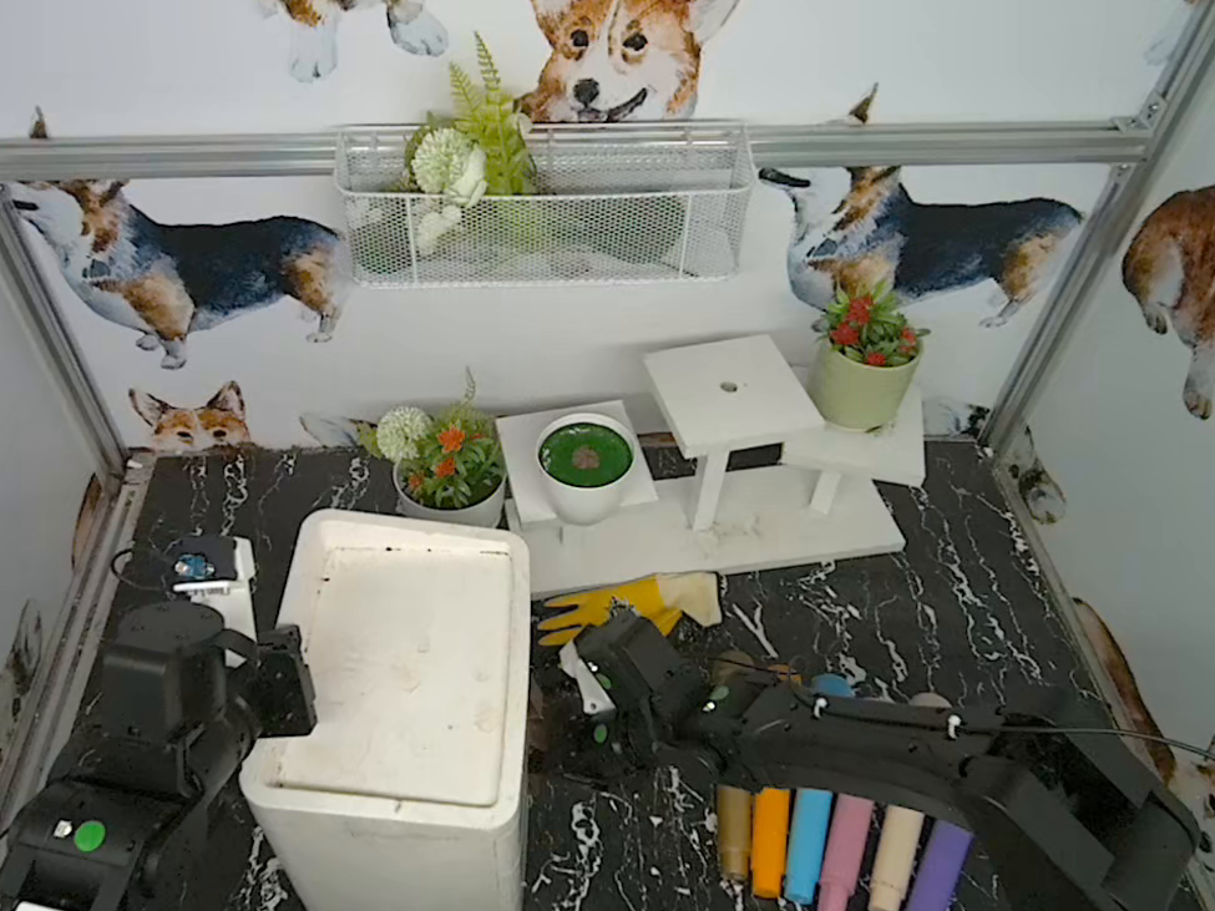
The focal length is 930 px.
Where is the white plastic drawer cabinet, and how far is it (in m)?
(403, 813), 0.648 m
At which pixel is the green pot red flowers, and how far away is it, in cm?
(866, 354), 97.5 cm
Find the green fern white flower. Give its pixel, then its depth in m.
(480, 150), 0.826 m
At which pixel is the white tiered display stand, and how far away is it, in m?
(771, 484), 1.165 m
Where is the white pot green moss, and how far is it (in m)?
(586, 459), 0.914 m
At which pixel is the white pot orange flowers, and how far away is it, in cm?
(449, 460), 98.1 cm
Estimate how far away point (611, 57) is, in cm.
89.8
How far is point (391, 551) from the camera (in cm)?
82.5
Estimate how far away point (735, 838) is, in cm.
88.3
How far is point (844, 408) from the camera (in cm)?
101.6
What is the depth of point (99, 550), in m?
1.184
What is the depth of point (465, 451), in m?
0.985
